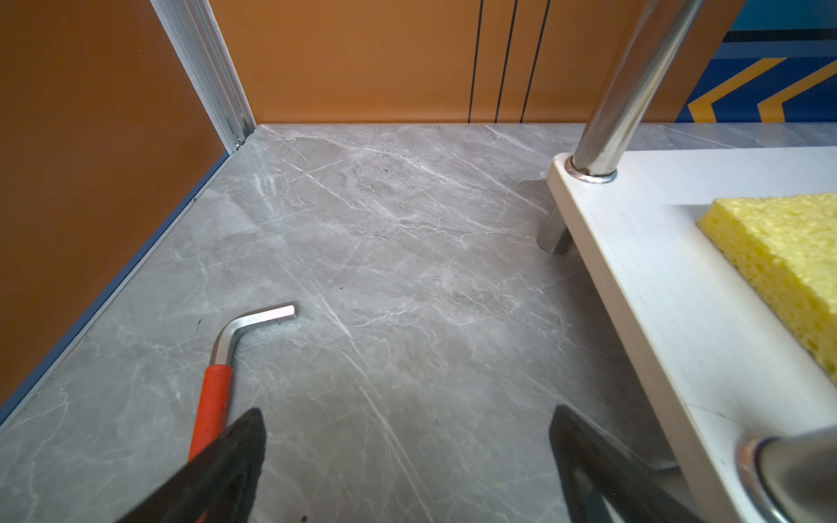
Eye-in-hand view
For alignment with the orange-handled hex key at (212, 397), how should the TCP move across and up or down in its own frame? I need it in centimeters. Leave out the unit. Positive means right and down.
-10.7, 4.8
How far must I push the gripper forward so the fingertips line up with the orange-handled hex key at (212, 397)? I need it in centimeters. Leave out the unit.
4.8
